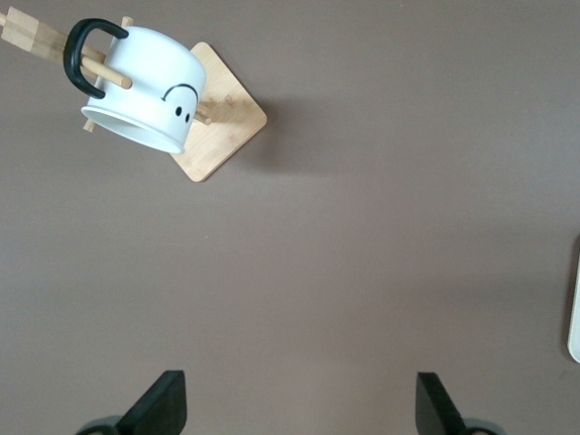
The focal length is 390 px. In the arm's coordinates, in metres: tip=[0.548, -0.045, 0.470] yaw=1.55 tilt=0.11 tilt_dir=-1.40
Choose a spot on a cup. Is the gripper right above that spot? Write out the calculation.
Cup: at (151, 114)
Spot straight below the gripper: (350, 252)
Error right in the image ~ -0.158 m
Error up in the image ~ 0.159 m
Image right, in the arm's axes = (cos(yaw), sin(yaw)) = (cos(1.55), sin(1.55)) = (0.021, 1.000)
Image up, in the arm's axes = (-sin(yaw), cos(yaw)) = (-1.000, 0.021)
Move = error right * image right + error up * image up = -0.158 * (0.021, 1.000) + 0.159 * (-1.000, 0.021) = (-0.162, -0.155) m
New position = tip + move = (0.548, -0.045) + (-0.162, -0.155) = (0.386, -0.200) m
Distance to move = sqrt((-0.162)**2 + (-0.155)**2) = 0.224 m
Lined up (within 0.02 m)? 0.224 >= 0.02, so no
